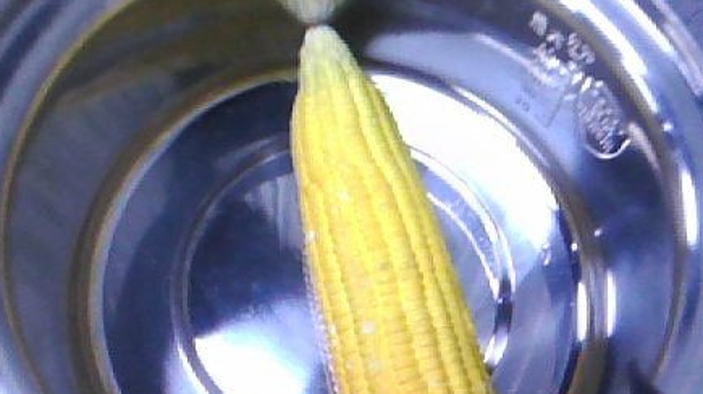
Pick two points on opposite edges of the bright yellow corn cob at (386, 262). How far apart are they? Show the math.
Actual span ≈ 4.9 cm
Edges: (310, 286), (445, 245)
Apparent span = √((445 - 310)² + (286 - 245)²) = 141 px
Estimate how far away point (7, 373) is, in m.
0.207
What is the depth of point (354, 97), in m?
0.293
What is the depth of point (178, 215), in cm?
32.3
